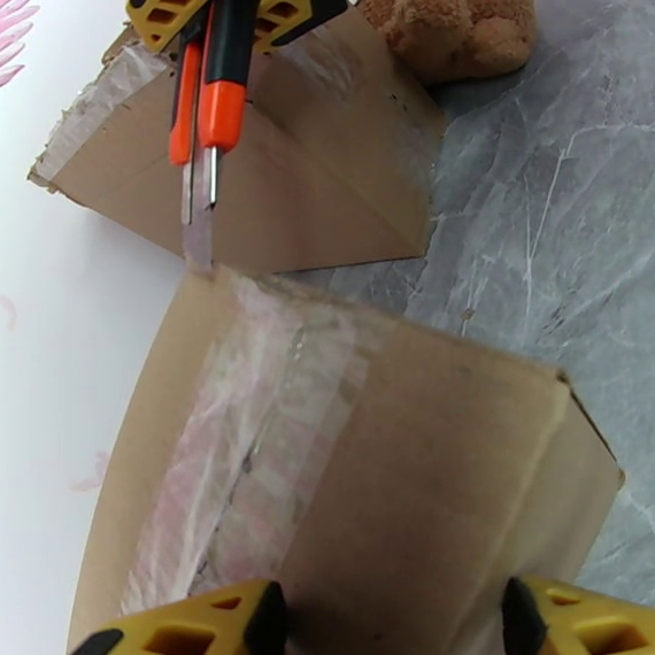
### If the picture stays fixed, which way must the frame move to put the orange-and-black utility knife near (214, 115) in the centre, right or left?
left

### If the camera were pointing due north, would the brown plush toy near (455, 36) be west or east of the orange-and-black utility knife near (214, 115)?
east

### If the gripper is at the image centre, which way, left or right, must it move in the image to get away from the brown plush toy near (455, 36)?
left

